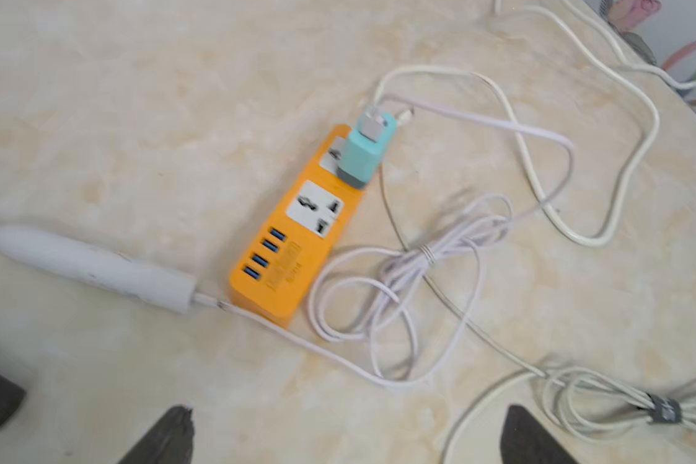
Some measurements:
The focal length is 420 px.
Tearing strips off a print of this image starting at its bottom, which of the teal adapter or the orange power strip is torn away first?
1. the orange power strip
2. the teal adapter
1
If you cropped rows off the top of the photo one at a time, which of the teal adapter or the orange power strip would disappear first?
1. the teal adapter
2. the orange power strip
1
